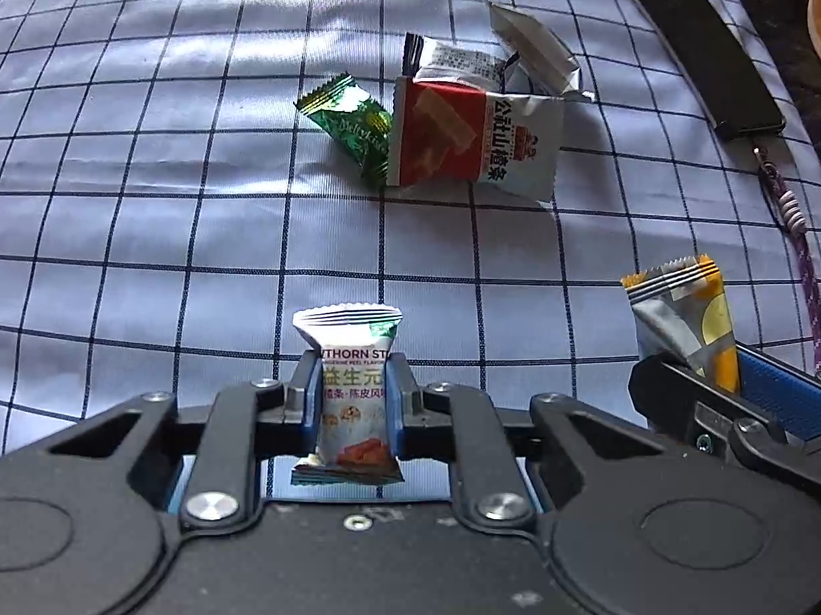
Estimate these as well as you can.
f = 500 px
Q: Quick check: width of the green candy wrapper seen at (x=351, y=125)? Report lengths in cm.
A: 2.6 centimetres
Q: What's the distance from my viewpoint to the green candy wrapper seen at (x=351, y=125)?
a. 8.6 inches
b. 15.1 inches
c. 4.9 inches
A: a.
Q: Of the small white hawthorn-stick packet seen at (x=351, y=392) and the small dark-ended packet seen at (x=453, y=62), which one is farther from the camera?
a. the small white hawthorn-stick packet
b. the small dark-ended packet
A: b.
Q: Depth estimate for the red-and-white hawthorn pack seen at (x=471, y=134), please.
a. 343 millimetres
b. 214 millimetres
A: b.
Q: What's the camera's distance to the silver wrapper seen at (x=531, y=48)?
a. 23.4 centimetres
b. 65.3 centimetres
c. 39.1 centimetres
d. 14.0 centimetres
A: a.
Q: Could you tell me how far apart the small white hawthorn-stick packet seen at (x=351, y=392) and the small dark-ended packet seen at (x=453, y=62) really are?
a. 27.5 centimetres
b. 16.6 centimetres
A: b.
